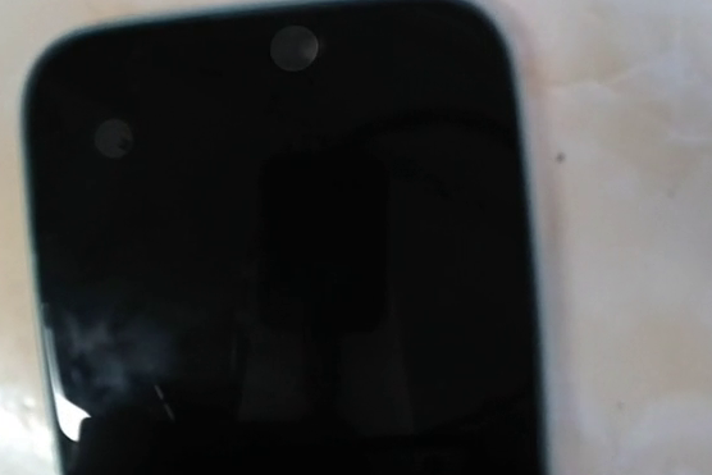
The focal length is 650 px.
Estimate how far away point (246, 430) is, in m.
0.092
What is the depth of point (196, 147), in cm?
9.6
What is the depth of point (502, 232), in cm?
9.6
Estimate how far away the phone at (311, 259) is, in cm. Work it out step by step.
Actual size ~ 7.5 cm
Edges: (38, 279), (530, 244)
Size in the image = sqrt((530 - 38)**2 + (279 - 244)**2) = 493 px
Distance from the camera = focal length * actual size / size in the image = 650 * 7.5 / 493 = 9.9 cm
